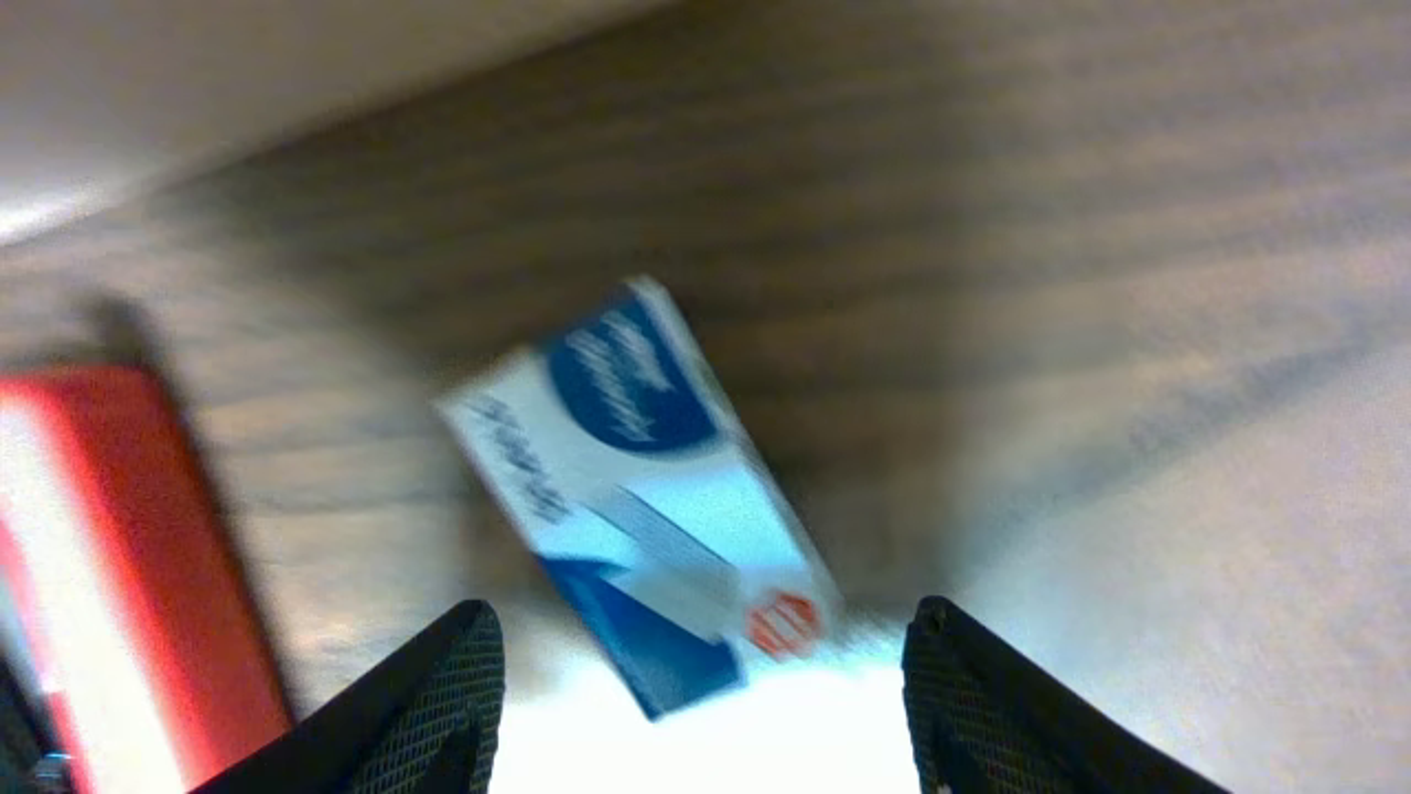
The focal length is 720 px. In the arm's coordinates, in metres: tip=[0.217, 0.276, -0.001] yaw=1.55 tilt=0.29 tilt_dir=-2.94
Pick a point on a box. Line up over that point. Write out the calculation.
Box: at (596, 426)
Where the gripper would land: (697, 656)
Offset right in the image ≈ -0.013 m
Offset up in the image ≈ 0.032 m
Image right, in the arm's axes = (cos(yaw), sin(yaw)) = (cos(1.55), sin(1.55)) = (0.021, 1.000)
Image up, in the arm's axes = (-sin(yaw), cos(yaw)) = (-1.000, 0.021)
Move = offset right × image right + offset up × image up = -0.013 × (0.021, 1.000) + 0.032 × (-1.000, 0.021) = (-0.032, -0.012) m
New position = tip + move = (0.217, 0.276) + (-0.032, -0.012) = (0.185, 0.264) m
Length of the move = √((-0.032)² + (-0.012)²) = 0.034 m
Already lined up (within 0.02 m)? 0.034 ≥ 0.02, so no
